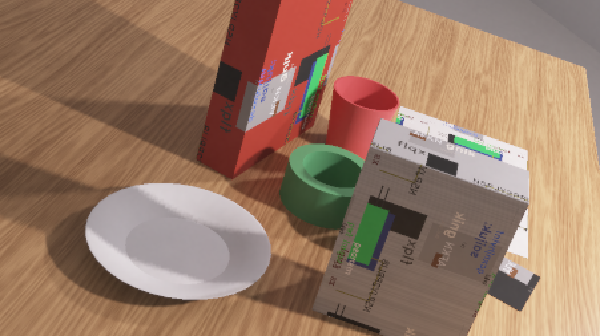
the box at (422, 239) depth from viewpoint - 0.816m
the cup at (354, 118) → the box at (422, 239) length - 0.326m
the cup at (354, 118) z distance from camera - 1.110m
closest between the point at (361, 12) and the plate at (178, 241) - the plate at (178, 241)
